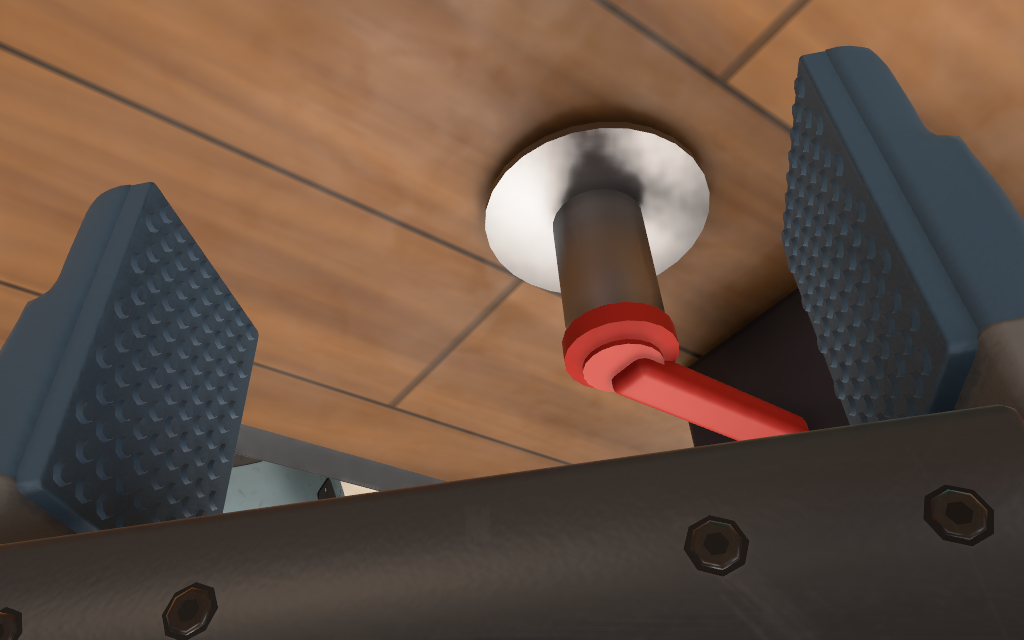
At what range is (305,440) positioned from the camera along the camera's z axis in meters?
0.45

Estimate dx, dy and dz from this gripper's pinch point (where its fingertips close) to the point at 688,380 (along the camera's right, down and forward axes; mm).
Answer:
(65, 38, 148)

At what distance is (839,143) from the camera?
99 mm

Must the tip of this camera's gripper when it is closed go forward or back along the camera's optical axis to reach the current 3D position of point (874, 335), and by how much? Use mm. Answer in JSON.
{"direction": "back", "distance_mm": 33}

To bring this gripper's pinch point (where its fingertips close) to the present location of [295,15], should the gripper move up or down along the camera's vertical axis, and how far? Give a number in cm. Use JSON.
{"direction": "up", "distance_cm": 8.0}

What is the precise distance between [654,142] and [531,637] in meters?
0.26

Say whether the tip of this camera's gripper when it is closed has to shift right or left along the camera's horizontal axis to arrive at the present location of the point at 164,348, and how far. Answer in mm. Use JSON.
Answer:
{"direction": "left", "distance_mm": 47}

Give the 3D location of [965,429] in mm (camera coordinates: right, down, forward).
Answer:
(36, 9, 64)

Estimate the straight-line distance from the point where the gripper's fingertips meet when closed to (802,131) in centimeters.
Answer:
4.9

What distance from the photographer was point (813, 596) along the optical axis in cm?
5.8

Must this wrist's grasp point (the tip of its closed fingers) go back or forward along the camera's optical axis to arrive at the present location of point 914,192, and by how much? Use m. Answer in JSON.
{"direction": "back", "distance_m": 0.041}

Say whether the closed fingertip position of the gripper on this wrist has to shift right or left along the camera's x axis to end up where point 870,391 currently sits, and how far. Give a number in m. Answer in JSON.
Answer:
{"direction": "right", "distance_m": 0.049}

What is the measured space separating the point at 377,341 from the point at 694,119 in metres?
0.18

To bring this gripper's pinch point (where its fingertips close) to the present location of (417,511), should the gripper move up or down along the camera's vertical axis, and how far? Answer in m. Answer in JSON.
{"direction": "down", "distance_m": 0.033}

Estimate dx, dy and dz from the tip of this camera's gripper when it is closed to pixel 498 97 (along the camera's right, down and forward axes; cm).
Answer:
(-0.1, -6.2, 15.5)

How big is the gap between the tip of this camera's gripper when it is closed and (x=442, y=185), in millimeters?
189

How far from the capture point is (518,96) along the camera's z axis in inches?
11.22

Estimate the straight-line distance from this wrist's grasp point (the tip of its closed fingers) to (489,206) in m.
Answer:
0.18

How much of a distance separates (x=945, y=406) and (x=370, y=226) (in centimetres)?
27.0

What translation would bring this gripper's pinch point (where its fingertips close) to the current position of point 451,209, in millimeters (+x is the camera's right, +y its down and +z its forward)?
(-21, -27, 194)
